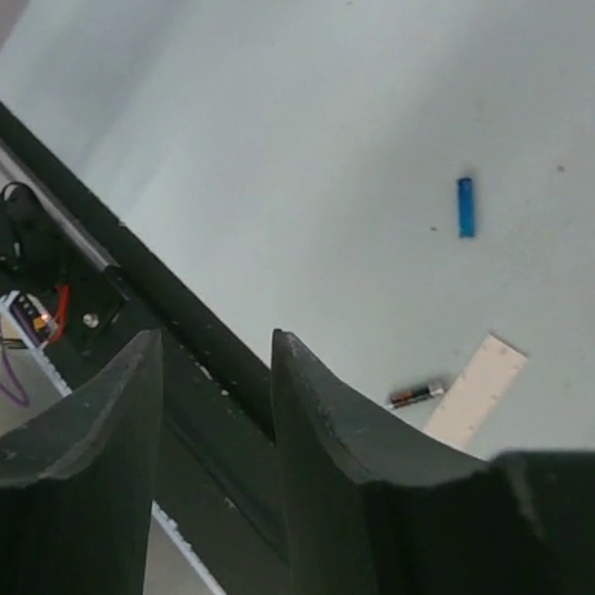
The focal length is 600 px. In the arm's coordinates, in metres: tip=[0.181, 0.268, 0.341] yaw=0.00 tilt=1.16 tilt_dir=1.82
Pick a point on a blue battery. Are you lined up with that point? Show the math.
Blue battery: pixel (465, 186)
Going straight down, the gripper lands at: (447, 377)
Error right in the picture ≈ 0.025 m
Error up in the picture ≈ 0.133 m
Picture right, in the arm's axes = (cos(yaw), sin(yaw)) = (cos(0.00), sin(0.00)) = (1.000, 0.000)
Picture up, in the arm's axes = (-sin(yaw), cos(yaw)) = (0.000, 1.000)
Move = error right × picture right + error up × picture up = 0.025 × (1.000, 0.000) + 0.133 × (0.000, 1.000) = (0.025, 0.133) m
New position = tip + move = (0.181, 0.268) + (0.025, 0.133) = (0.206, 0.401) m
Distance to move = √(0.025² + 0.133²) = 0.135 m
Lined up (within 0.02 m)? 0.135 ≥ 0.02, so no
